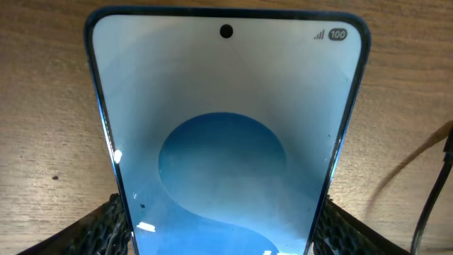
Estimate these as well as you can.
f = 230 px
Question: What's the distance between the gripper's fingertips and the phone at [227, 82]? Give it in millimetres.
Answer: 55 mm

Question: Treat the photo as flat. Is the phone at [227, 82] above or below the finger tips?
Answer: above

